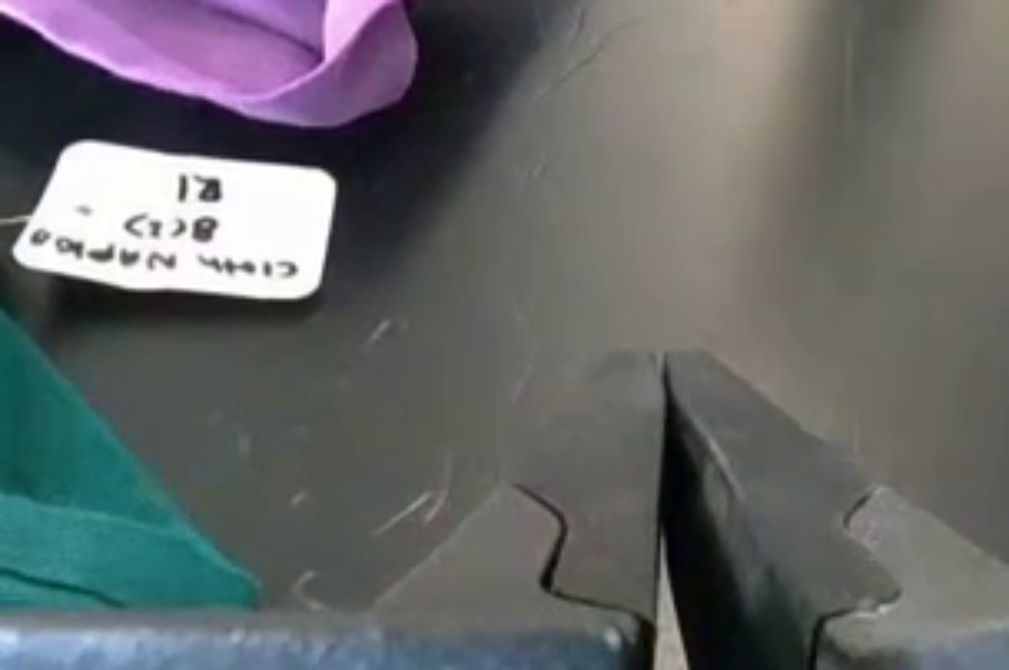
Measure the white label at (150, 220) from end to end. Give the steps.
Physical size ≈ 5.0 cm
Endpoints: (37, 206), (326, 242)
Apparent size = √((326 - 37)² + (242 - 206)²) = 291 px
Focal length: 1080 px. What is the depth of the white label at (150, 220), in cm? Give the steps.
Distance from the camera = focal length × physical size / apparent size = 1080 × 5.0 / 291 = 18.6 cm
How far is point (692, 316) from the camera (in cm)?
19.0
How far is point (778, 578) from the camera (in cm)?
6.6
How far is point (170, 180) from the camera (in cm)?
19.4
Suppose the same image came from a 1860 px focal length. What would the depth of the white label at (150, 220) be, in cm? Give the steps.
Distance from the camera = focal length × physical size / apparent size = 1860 × 5.0 / 291 = 32.0 cm
